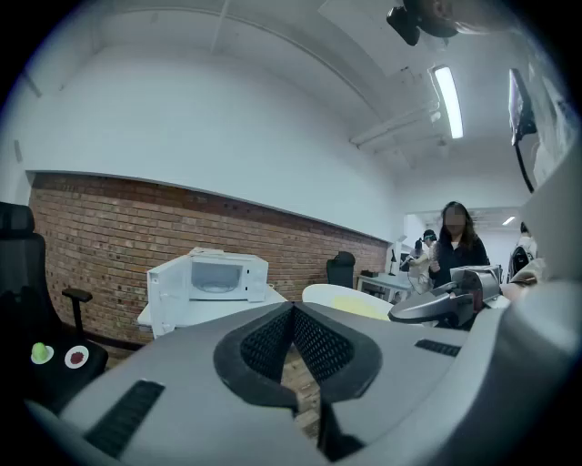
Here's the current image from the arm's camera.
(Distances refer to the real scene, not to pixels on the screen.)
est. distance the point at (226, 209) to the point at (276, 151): 68 cm.
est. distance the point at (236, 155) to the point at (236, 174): 16 cm.
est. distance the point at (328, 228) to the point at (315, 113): 146 cm.
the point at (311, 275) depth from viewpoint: 153 cm.
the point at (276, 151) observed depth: 113 cm.
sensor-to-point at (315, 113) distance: 136 cm.
